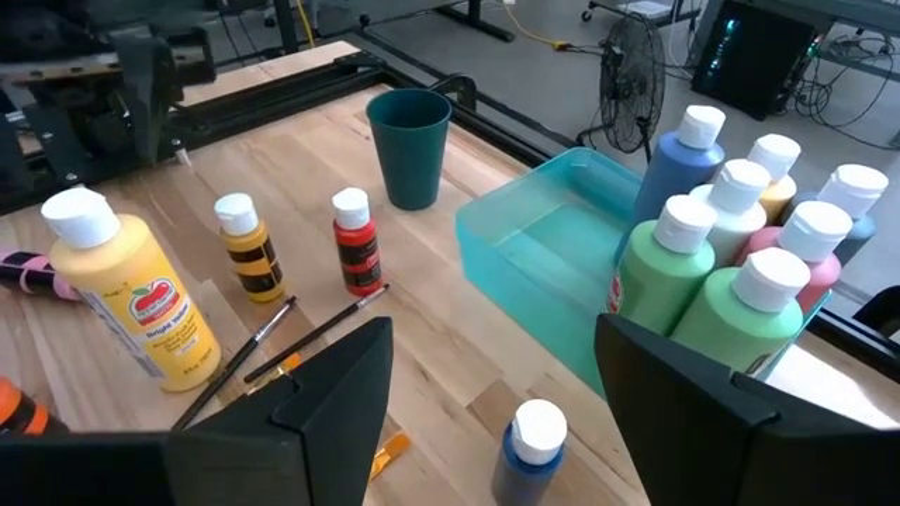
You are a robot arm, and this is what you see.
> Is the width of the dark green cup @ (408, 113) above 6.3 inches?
no
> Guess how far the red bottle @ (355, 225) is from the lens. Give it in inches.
about 13.9 inches
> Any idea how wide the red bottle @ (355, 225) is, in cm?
about 3.1 centimeters
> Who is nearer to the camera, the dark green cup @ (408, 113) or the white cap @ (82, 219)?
the white cap
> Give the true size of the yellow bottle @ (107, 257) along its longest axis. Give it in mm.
about 159 millimeters
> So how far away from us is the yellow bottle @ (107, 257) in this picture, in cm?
about 24.9 centimeters
